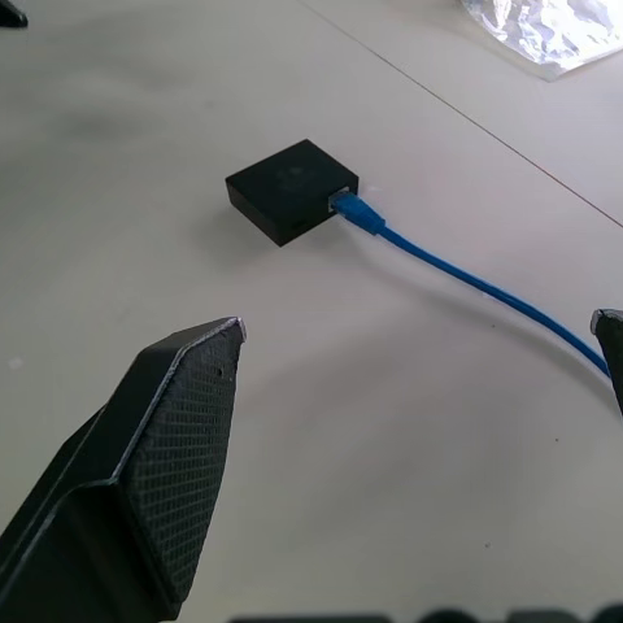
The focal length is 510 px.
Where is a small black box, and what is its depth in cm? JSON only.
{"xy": [282, 194], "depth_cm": 26.8}
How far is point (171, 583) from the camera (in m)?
0.066
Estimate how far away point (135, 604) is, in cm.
6.3
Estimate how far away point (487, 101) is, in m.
0.363
